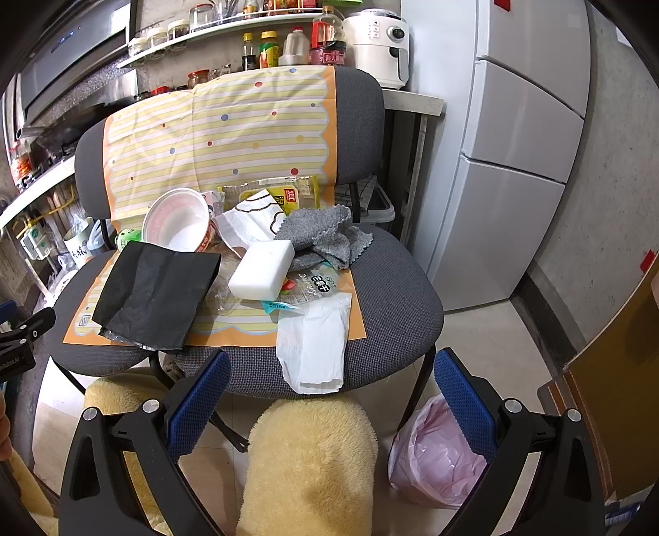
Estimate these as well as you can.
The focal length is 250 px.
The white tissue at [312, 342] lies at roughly 0.315 meters from the camera.
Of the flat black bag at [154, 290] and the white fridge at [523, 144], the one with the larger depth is the white fridge.
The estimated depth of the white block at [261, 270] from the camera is 0.344 meters.
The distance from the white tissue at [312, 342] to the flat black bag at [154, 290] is 0.264 meters.
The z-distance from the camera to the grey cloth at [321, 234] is 0.419 meters.
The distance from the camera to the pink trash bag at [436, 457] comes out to 0.450 meters.
